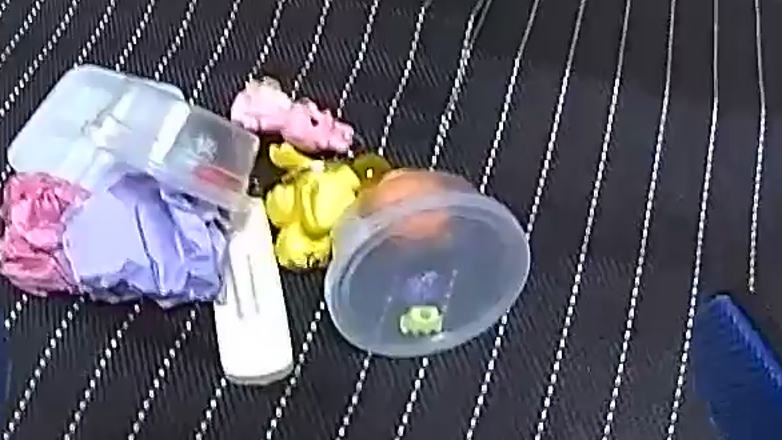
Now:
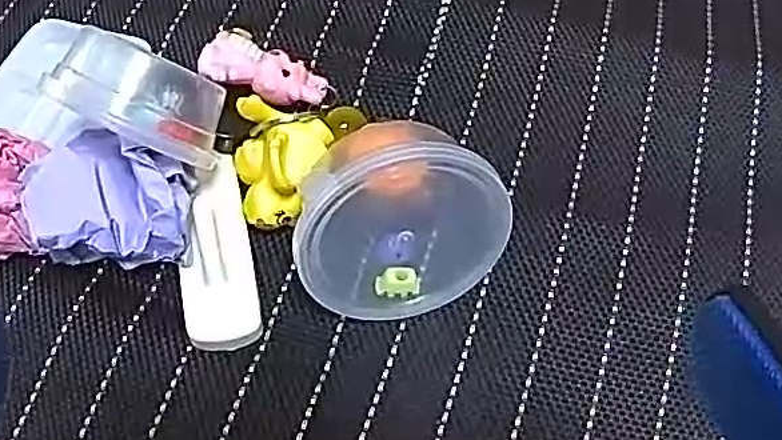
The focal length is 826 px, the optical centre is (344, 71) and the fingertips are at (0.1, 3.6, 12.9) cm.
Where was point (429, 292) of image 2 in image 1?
[450, 330]
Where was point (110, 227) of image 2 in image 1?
[150, 267]
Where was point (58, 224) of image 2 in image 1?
[99, 264]
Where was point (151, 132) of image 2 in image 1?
[188, 177]
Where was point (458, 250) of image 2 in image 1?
[478, 289]
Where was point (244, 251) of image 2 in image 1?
[276, 290]
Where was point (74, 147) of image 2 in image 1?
[114, 191]
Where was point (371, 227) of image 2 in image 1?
[397, 269]
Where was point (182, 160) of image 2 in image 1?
[217, 204]
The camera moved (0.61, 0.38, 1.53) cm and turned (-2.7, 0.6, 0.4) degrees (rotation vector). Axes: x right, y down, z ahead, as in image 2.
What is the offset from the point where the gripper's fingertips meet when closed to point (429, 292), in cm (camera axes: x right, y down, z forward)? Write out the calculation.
Same point in image 1: (450, 330)
Lens distortion: too large to triangulate
Estimated depth: about 22.9 cm
Right of the camera: about 2.4 cm
Down from the camera: about 6.3 cm
Offset = (right, down, depth) - fingertips = (2.4, 6.3, 22.9) - (0.1, 3.6, 12.9) = (2.3, 2.7, 10.0) cm
Would the fingertips close on that exact spot? no
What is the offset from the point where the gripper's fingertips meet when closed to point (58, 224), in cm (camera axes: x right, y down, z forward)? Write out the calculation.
Same point in image 1: (99, 264)
Lens distortion: too large to triangulate
Estimated depth: about 22.3 cm
Right of the camera: about -8.2 cm
Down from the camera: about 4.4 cm
Offset = (right, down, depth) - fingertips = (-8.2, 4.4, 22.3) - (0.1, 3.6, 12.9) = (-8.3, 0.8, 9.4) cm
Would the fingertips close on that exact spot? no
